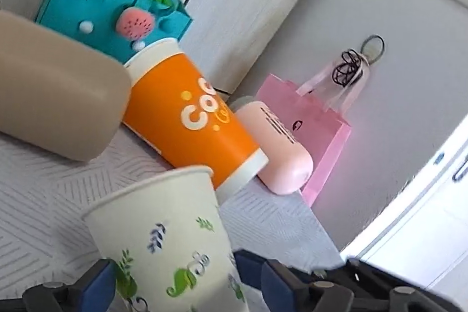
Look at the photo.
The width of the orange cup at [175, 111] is 7 centimeters.
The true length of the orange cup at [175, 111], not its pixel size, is 14 centimeters.
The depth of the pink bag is 88 centimeters.
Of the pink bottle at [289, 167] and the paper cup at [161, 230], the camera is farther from the pink bottle.
